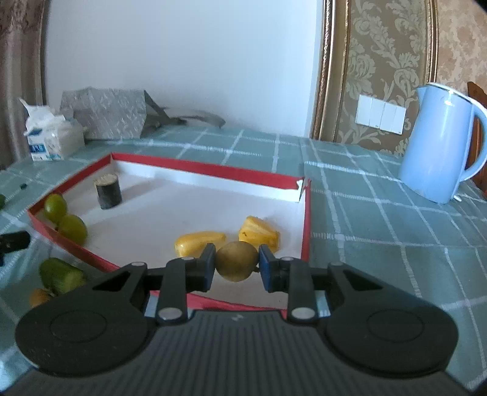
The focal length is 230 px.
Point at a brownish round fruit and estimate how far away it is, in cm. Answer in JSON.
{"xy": [237, 259], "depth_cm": 12.3}
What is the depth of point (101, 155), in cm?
42.3
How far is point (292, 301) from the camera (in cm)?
6.3
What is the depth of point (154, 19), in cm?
59.8
